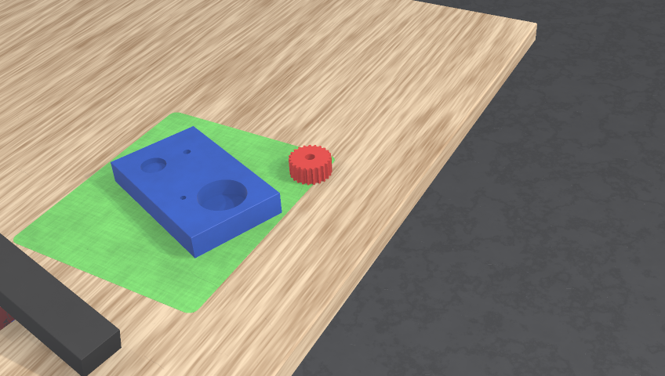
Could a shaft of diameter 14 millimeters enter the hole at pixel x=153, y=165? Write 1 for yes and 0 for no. 1
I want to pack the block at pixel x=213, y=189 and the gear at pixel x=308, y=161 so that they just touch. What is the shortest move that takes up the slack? 44 millimeters
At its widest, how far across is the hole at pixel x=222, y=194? 54 millimeters
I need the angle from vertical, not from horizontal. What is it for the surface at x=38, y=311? 78 degrees
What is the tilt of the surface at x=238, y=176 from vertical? 89 degrees
